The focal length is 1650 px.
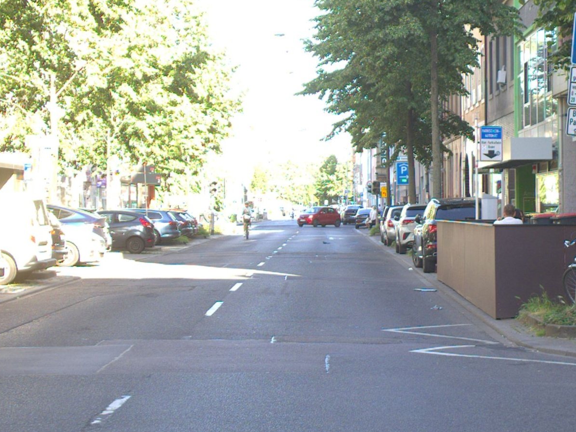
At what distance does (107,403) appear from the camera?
519 inches

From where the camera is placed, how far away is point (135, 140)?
6026 centimetres

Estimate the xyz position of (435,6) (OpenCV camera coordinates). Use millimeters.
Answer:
(4058, -5753, 45282)

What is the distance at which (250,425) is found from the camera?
39.0 ft

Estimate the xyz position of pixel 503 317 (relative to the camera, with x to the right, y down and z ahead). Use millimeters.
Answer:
(2954, 1380, 22477)

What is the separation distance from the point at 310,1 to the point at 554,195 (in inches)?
375

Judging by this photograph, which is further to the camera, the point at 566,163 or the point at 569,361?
the point at 566,163

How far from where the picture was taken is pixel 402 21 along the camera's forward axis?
4537 centimetres

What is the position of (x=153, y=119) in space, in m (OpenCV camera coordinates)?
(-4.03, -2.87, 49.41)

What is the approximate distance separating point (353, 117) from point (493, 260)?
122 ft

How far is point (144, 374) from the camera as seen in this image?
15.4 metres

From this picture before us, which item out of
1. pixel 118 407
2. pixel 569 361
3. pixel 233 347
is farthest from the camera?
pixel 233 347

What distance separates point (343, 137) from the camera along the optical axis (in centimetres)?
5896

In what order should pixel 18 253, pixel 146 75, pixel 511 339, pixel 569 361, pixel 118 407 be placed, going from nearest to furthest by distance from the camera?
pixel 118 407 < pixel 569 361 < pixel 511 339 < pixel 18 253 < pixel 146 75

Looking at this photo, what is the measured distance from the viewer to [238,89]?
257ft

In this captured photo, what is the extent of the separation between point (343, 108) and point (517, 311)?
40.0 meters

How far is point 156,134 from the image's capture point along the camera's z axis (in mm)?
58227

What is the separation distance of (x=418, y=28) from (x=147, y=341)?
88.0 ft

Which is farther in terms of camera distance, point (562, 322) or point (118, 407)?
point (562, 322)

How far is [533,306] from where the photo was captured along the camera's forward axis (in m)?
21.7

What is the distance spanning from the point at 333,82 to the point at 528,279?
3747 cm

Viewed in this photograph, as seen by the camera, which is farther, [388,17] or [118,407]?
[388,17]

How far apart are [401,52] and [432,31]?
1.16 meters
